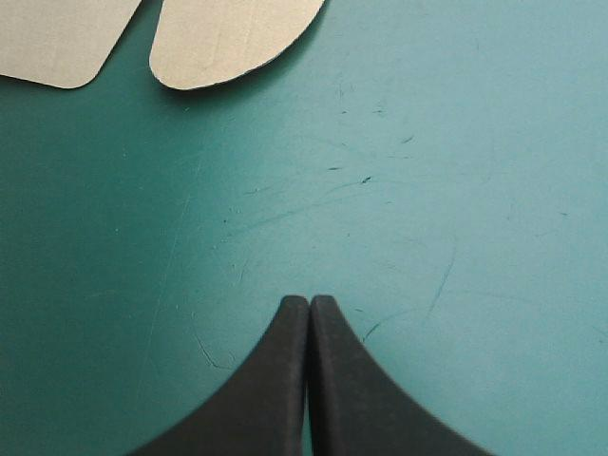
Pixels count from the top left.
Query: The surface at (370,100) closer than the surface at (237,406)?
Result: Nope
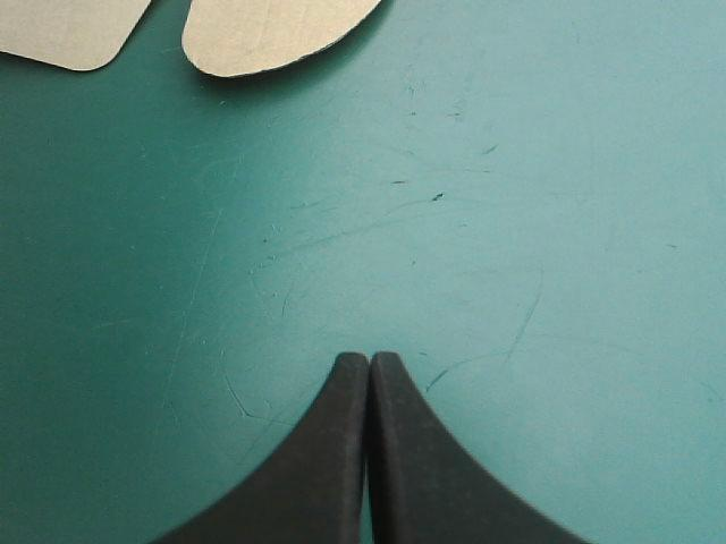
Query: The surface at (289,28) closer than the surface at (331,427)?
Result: Nope
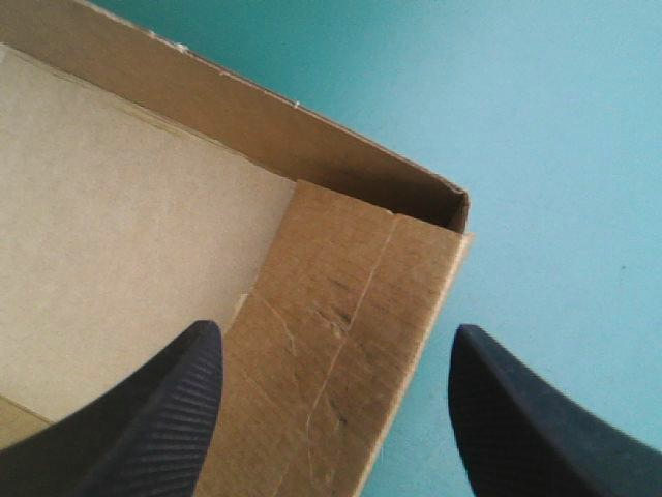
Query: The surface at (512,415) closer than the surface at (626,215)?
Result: Yep
